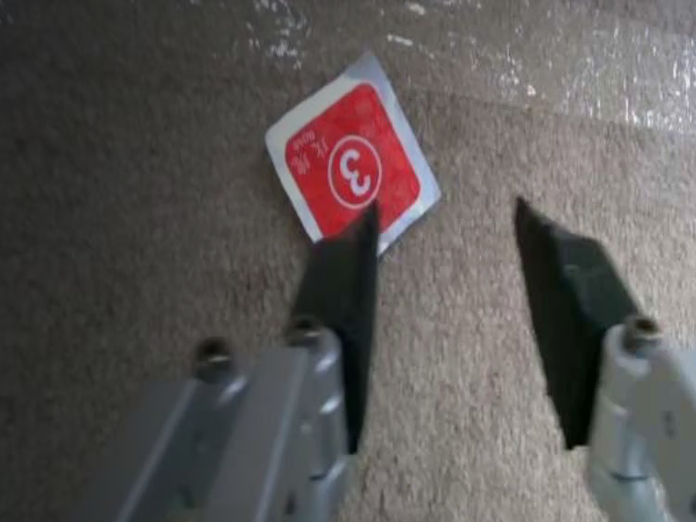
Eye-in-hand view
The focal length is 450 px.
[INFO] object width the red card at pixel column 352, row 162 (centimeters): 5.7
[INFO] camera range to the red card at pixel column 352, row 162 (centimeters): 18.4
